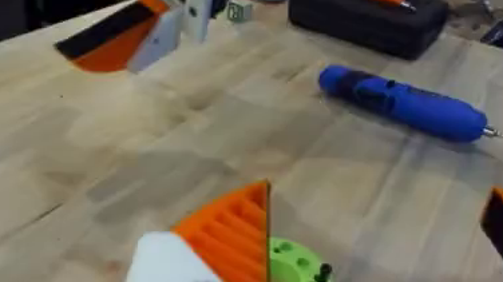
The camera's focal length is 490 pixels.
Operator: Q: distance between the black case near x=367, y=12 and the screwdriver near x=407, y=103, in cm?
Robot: roughly 24.2 centimetres
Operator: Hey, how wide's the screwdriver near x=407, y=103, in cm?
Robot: roughly 4.7 centimetres
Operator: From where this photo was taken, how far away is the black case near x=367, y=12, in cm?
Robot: roughly 74.8 centimetres
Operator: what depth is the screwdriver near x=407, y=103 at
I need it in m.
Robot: roughly 0.572 metres
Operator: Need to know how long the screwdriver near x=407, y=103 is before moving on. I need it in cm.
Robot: roughly 22.7 centimetres
